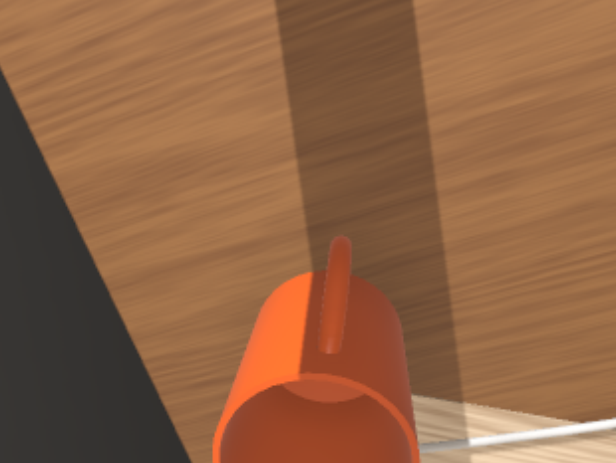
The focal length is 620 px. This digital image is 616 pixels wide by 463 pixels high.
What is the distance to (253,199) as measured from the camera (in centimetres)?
33.5

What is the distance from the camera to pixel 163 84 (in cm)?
32.2

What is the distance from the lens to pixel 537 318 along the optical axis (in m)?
0.341

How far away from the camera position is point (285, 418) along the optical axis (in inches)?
13.09

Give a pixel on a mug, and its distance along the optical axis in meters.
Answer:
[320, 430], 0.332 meters

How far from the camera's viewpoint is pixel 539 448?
0.362 m

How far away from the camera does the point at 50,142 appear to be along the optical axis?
33.4 centimetres
